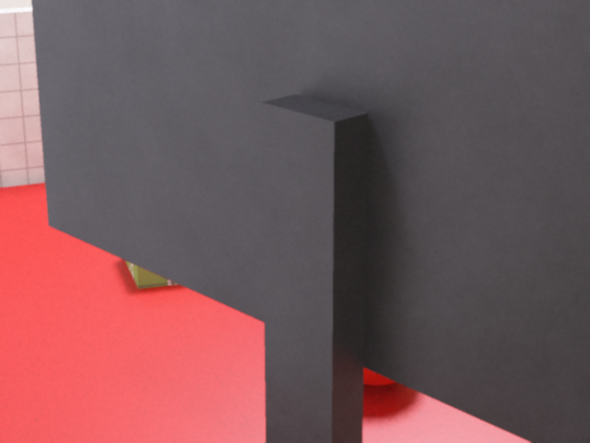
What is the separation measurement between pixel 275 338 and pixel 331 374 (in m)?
0.046

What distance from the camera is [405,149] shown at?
0.636 m

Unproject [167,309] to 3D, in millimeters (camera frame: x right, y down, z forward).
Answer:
(-112, 78, 1101)

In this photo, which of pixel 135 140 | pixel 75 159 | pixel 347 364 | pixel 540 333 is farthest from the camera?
pixel 75 159

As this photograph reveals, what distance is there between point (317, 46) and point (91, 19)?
0.210 meters

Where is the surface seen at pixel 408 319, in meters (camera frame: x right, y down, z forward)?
(0.060, 0.052, 0.664)

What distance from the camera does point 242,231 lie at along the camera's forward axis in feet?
2.461

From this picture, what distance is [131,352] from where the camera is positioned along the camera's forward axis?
1021mm

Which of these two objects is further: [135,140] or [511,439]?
[511,439]

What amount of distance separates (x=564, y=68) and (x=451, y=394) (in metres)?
0.191

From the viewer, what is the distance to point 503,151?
59.0 cm

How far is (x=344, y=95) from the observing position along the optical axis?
0.659m

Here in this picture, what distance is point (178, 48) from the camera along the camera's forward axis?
75.4 centimetres

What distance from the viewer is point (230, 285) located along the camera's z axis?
0.772m

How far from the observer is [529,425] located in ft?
2.032

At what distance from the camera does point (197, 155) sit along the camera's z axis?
76.5 cm

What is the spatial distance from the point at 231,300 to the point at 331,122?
0.182 m

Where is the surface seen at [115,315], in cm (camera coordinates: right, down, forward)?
(-15.6, 8.2, 109.0)

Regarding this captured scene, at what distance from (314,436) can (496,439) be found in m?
0.228

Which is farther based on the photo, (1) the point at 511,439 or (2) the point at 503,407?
(1) the point at 511,439

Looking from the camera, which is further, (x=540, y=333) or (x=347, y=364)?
(x=347, y=364)

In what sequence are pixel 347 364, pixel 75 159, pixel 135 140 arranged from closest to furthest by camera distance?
pixel 347 364
pixel 135 140
pixel 75 159

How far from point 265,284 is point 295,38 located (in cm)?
13.8
